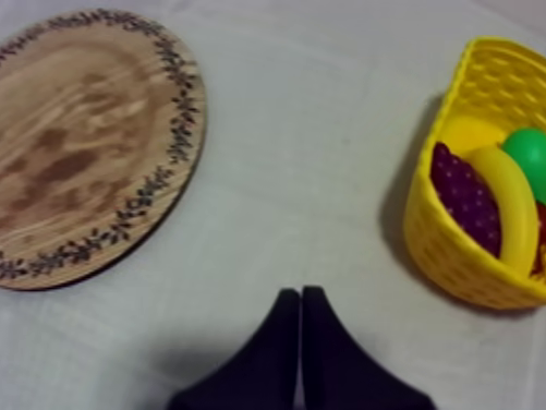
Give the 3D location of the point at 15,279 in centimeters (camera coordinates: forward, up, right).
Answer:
(29.4, -5.9, -21.0)

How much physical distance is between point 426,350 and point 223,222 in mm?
190

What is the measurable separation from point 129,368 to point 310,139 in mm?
243

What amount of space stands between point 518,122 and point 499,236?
0.148 meters

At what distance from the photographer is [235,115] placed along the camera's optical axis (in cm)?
37.7

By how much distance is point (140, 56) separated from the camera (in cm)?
38.9

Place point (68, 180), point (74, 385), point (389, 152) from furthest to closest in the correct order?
point (389, 152), point (68, 180), point (74, 385)

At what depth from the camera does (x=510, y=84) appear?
34.1 centimetres

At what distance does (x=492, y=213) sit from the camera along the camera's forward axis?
0.301 meters

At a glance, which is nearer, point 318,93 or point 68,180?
point 68,180

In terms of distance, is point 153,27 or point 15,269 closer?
point 15,269

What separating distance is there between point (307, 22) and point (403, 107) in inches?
5.63

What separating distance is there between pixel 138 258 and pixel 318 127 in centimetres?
19.3

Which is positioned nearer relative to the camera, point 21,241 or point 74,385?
point 74,385

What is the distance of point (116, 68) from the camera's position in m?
0.386

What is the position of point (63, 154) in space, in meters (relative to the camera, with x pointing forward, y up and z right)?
(0.348, 0.045, -0.190)

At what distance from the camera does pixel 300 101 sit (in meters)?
0.387

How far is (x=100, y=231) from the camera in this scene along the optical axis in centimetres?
31.6

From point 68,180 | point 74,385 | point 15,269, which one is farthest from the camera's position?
point 68,180

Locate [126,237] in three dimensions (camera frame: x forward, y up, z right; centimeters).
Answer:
(31.3, -2.4, -11.3)

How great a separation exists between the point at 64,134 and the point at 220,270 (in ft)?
0.642

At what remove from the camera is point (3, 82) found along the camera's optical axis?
37.6 cm

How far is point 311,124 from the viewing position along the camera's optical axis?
378 millimetres
